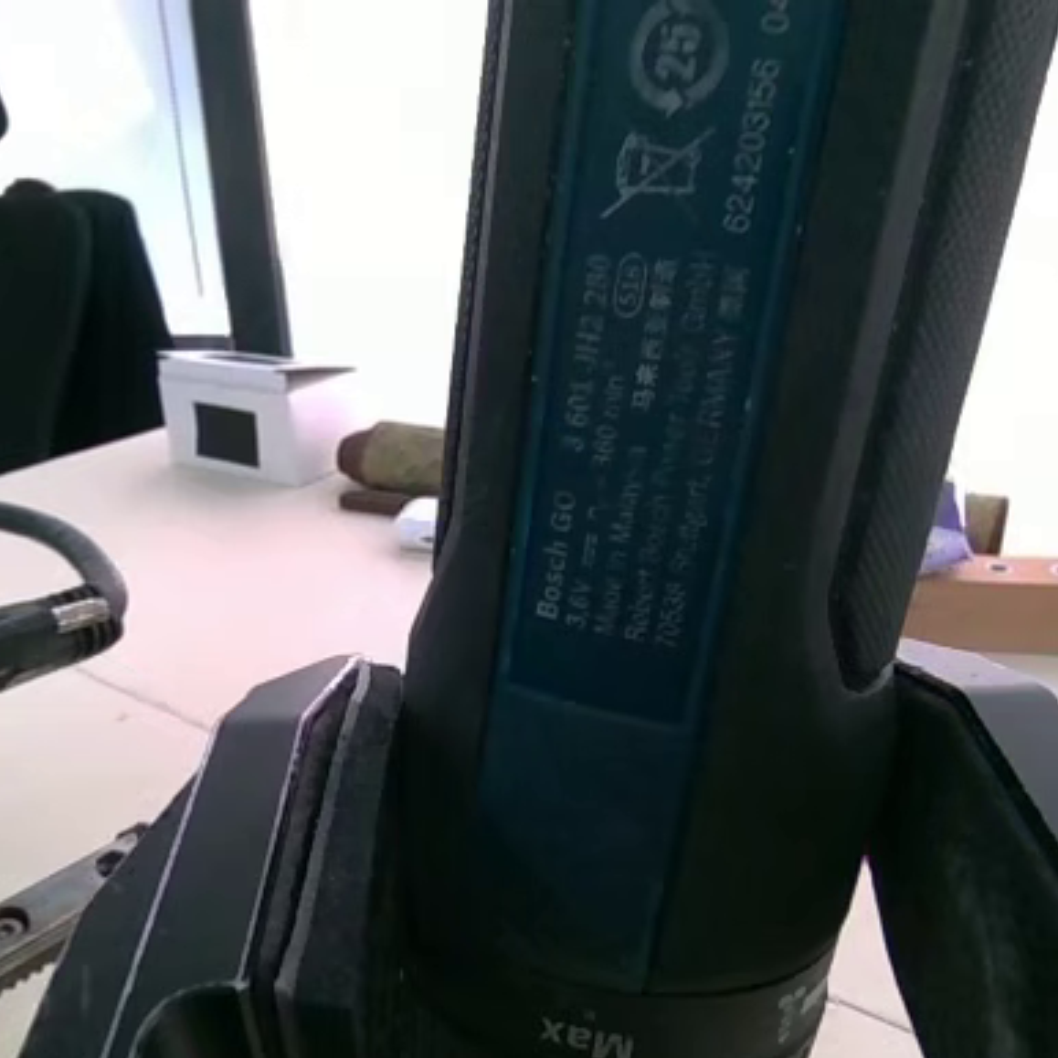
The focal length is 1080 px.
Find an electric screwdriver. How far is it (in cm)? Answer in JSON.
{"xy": [741, 206], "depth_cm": 6.1}
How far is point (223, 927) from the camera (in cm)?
6.0
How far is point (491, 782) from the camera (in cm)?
7.7
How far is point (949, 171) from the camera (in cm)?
6.1
